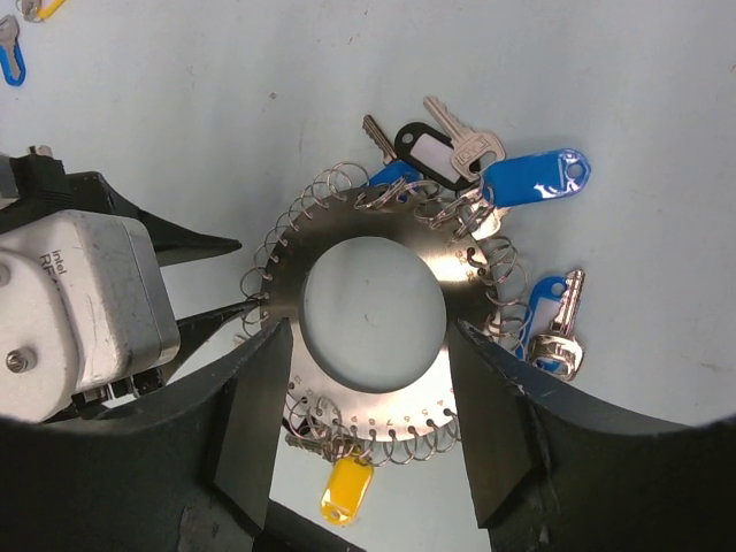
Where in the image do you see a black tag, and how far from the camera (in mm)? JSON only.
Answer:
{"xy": [420, 146], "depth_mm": 237}

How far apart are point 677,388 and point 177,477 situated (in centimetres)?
21.3

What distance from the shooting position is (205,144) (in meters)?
0.29

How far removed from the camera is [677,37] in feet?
0.63

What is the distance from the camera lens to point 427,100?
235mm

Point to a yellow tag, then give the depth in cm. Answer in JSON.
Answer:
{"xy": [345, 488], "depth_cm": 26.0}

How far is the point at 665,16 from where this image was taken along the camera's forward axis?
192 mm

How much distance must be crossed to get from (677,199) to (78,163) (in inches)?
15.58

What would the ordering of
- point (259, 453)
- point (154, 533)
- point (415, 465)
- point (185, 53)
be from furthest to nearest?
point (185, 53), point (415, 465), point (259, 453), point (154, 533)

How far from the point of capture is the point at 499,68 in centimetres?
22.1

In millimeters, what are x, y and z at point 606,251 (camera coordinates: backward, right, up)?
(-206, 108, 13)

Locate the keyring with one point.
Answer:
(368, 216)

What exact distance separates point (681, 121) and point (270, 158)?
0.21 m

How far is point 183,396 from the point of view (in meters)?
0.09

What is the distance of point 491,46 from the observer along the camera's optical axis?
8.72 inches

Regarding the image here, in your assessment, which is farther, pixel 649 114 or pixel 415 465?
pixel 415 465

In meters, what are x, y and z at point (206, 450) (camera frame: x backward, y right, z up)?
(-0.074, -0.028, -0.028)

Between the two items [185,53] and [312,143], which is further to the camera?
[185,53]

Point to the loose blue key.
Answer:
(9, 59)

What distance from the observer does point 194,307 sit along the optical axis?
0.31 metres

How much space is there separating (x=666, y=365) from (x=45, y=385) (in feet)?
0.80
